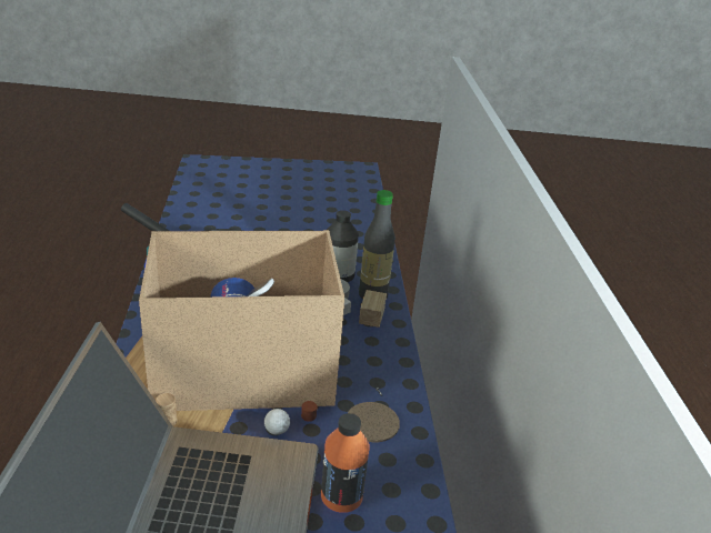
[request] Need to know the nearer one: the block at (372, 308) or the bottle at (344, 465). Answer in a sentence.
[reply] Between the block at (372, 308) and the bottle at (344, 465), the one more in the foreground is the bottle.
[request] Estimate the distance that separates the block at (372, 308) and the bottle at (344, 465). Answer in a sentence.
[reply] The segment joining the block at (372, 308) and the bottle at (344, 465) has a length of 450 millimeters.
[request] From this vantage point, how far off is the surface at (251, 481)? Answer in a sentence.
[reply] Relative to the camera, the surface at (251, 481) sits at a depth of 1010 millimeters.
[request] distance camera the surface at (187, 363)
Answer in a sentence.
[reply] The image puts the surface at (187, 363) at a depth of 1081 millimeters.
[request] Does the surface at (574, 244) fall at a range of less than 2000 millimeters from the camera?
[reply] yes
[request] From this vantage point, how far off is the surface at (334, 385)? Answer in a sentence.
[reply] The z-distance from the camera to the surface at (334, 385) is 1149 millimeters.
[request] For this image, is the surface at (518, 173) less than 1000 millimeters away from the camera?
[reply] no
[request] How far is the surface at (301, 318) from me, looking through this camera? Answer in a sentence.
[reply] In this image, the depth of the surface at (301, 318) is roughly 1065 millimeters.
